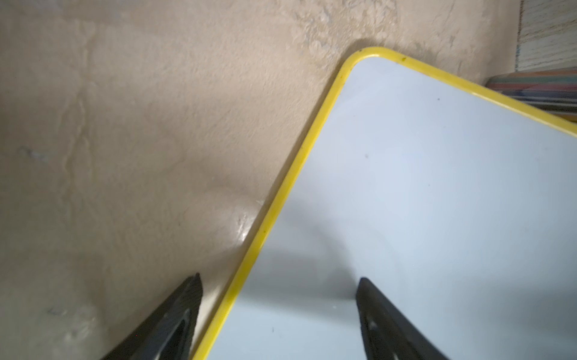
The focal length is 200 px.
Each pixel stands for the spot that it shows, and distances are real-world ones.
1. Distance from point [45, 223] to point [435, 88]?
Approx. 17.7 centimetres.
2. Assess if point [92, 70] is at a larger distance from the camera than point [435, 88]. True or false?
False.
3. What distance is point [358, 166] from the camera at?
Approx. 10.2 centimetres.
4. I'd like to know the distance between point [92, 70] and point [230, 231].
Approx. 7.8 centimetres.
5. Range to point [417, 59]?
Approx. 15.4 centimetres.
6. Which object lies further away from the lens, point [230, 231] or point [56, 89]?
Point [230, 231].
